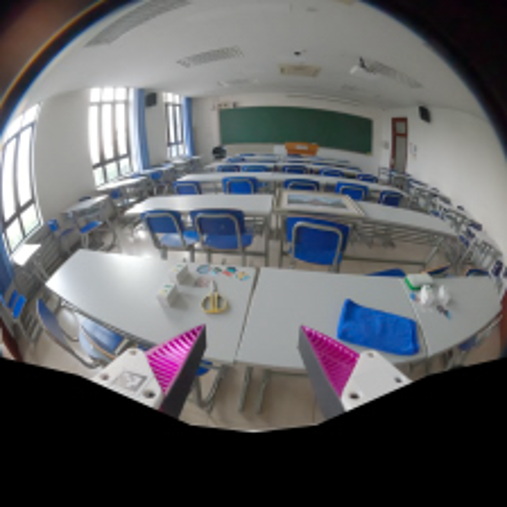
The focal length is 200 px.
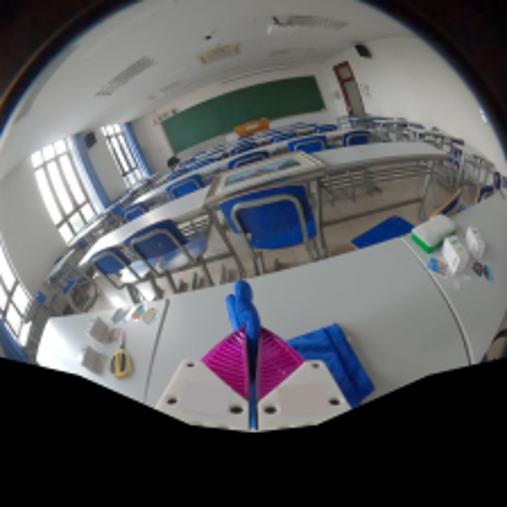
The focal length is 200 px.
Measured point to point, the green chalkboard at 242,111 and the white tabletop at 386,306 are 6962 millimeters apart.
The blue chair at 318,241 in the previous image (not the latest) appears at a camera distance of 1164 millimeters.
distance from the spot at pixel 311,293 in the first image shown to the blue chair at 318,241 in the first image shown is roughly 588 millimeters
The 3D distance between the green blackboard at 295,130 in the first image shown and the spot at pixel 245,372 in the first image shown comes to 7059 millimeters.
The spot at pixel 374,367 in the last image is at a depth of 213 millimeters.
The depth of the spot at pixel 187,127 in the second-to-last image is 5801 millimeters.
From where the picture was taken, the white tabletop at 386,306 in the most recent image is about 283 millimeters away.
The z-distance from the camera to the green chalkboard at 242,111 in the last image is 5338 millimeters.
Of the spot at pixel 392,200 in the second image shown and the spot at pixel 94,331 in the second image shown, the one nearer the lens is the spot at pixel 94,331 in the second image shown.
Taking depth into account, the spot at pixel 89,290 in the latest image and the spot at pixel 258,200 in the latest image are 3425 millimeters apart.
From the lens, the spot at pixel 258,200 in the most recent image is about 793 millimeters away.
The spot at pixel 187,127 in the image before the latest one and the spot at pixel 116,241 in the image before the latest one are 5390 millimeters apart.
